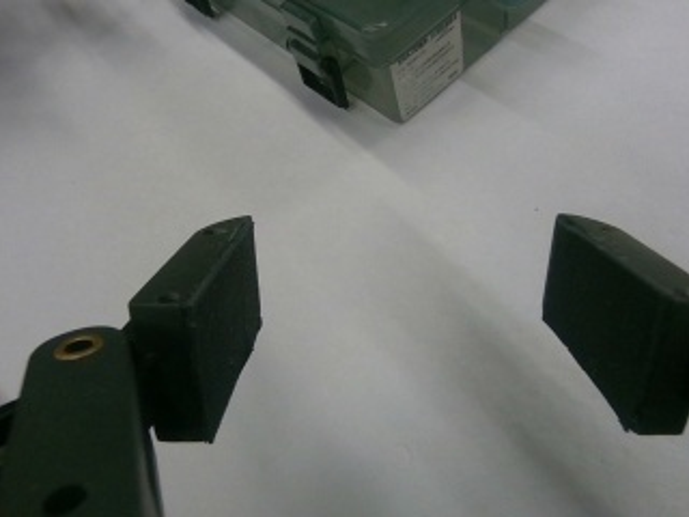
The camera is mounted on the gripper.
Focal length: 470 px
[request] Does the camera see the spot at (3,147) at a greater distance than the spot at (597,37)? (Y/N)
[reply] Y
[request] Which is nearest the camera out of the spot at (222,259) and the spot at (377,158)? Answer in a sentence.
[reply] Measured from the camera, the closer of the spot at (222,259) and the spot at (377,158) is the spot at (222,259).
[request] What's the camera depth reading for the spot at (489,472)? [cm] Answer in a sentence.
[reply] In camera coordinates, the spot at (489,472) has a depth of 12.3 centimeters.
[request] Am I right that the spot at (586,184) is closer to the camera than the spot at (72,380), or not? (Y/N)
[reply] N
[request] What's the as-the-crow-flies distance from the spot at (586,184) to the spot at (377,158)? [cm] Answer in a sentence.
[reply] The straight-line distance between the spot at (586,184) and the spot at (377,158) is 7.6 centimeters.
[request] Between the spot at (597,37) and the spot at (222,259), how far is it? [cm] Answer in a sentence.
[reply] The spot at (222,259) and the spot at (597,37) sit about 18.2 centimeters from each other.
